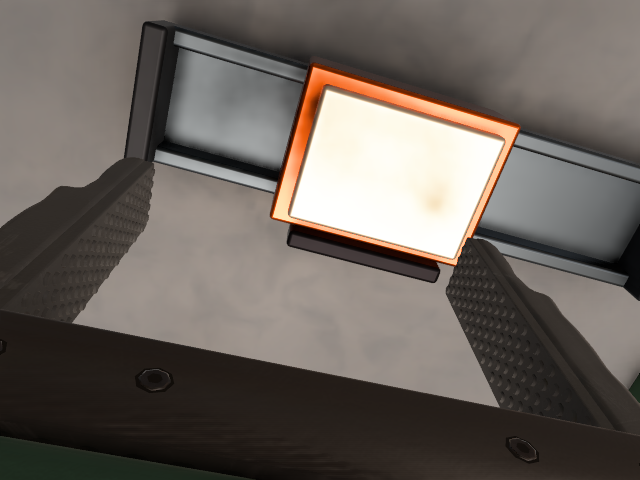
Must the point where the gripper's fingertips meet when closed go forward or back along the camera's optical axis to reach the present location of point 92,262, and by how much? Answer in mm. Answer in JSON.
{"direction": "back", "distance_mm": 56}

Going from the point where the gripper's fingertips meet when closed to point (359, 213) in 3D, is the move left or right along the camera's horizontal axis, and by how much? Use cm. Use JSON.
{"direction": "right", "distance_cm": 2.1}

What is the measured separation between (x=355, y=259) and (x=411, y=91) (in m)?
0.074

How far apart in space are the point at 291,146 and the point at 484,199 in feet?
0.281

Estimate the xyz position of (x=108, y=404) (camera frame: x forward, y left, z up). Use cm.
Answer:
(6.1, 2.5, -1.9)

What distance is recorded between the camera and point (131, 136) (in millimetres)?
219

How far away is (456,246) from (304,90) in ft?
0.300

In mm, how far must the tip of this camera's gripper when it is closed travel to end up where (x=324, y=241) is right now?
40

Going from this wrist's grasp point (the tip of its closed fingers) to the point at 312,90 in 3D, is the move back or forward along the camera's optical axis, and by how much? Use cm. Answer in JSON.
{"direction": "forward", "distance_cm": 1.9}

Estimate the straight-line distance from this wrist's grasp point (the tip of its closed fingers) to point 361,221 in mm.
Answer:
40

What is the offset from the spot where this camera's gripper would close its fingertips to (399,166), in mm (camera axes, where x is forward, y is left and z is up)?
(24, -36, 26)

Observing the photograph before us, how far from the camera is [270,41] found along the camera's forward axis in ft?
0.794

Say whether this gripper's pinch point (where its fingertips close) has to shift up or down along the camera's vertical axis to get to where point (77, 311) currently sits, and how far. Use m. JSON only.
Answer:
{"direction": "down", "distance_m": 0.020}

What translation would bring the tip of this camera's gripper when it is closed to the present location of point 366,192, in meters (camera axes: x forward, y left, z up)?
(0.028, -0.023, 0.016)

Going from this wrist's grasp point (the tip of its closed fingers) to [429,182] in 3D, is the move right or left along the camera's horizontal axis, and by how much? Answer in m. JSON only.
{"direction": "right", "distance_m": 0.049}

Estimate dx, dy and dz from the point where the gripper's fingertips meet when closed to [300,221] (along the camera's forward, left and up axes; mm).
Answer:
(42, 4, 5)

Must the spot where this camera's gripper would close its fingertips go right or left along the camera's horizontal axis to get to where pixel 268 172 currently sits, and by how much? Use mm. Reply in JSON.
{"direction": "left", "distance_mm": 20}

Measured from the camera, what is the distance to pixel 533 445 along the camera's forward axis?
0.241 feet

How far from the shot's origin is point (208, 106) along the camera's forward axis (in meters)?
0.242

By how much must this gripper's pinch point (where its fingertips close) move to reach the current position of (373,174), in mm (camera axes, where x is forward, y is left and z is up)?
(25, -26, 23)
